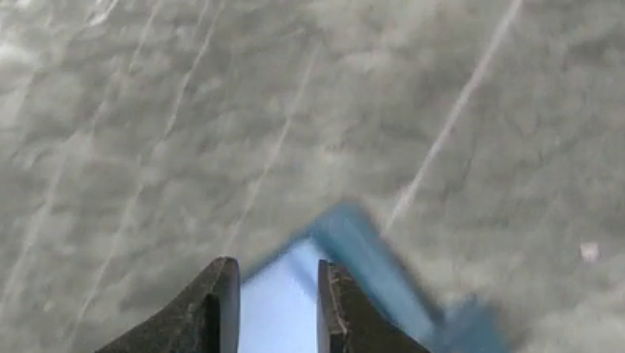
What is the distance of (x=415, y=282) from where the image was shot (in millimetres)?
196

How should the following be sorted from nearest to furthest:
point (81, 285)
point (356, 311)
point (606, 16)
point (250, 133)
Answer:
1. point (356, 311)
2. point (606, 16)
3. point (250, 133)
4. point (81, 285)

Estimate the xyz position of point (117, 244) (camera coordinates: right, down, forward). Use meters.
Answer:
(-0.063, 0.022, 0.222)

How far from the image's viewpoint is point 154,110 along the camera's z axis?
0.699 ft

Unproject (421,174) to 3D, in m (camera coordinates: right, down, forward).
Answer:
(0.030, 0.000, 0.192)

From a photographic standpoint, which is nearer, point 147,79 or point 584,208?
point 584,208

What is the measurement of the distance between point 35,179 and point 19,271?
3.3cm

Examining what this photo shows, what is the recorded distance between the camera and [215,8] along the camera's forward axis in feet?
0.668

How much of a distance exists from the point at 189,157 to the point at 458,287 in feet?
0.292

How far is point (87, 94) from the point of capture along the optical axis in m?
0.219

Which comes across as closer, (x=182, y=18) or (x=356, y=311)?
(x=356, y=311)

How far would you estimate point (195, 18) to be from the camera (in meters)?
0.206

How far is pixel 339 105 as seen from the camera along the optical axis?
196mm

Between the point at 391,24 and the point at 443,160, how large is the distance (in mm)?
40

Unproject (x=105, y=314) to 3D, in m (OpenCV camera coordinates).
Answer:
(-0.069, 0.046, 0.226)

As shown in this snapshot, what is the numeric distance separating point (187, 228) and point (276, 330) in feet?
0.137

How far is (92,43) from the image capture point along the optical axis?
8.52 inches

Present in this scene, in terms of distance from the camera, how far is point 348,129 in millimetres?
196

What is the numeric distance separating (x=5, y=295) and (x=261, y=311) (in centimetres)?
9.6

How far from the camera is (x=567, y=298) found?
0.185m

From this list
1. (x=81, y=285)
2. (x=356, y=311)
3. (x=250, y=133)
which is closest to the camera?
(x=356, y=311)

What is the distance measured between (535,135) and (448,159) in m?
0.024

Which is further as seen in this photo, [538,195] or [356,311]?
[538,195]
